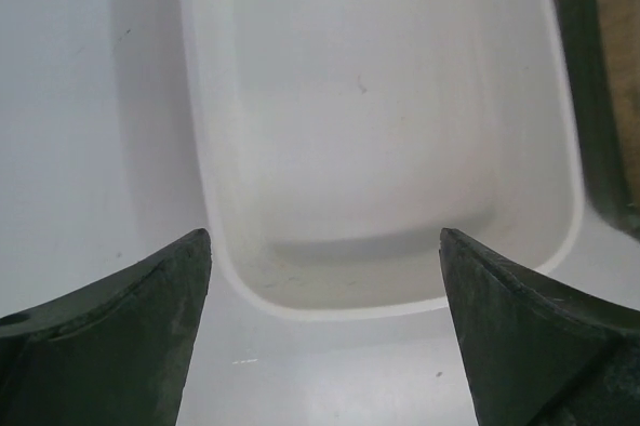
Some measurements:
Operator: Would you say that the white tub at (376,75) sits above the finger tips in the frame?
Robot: yes
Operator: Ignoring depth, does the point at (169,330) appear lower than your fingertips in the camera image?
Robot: yes
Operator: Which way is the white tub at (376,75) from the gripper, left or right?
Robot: right
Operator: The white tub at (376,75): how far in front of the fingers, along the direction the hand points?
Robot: about 24.3 centimeters
